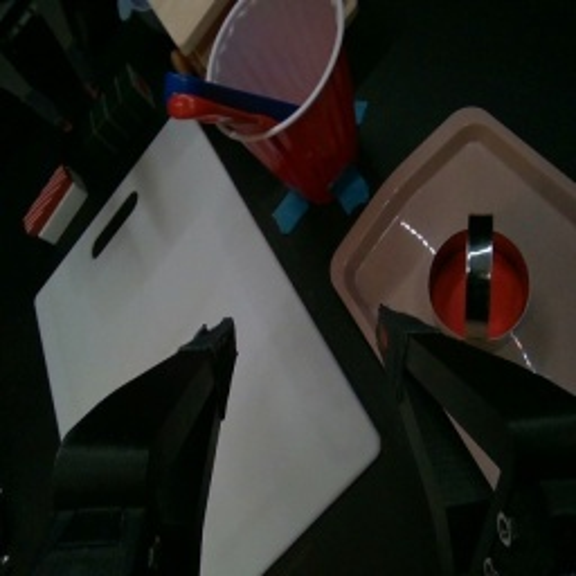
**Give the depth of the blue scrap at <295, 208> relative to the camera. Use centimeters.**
About 30.9 cm.

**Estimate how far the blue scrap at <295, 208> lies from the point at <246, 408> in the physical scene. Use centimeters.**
About 13.3 cm.

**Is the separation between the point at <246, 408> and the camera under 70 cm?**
Yes.

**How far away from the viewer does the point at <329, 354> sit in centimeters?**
About 26.1 cm.

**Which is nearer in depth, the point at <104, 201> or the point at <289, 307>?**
The point at <289, 307>.

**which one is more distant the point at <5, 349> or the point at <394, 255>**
The point at <5, 349>.

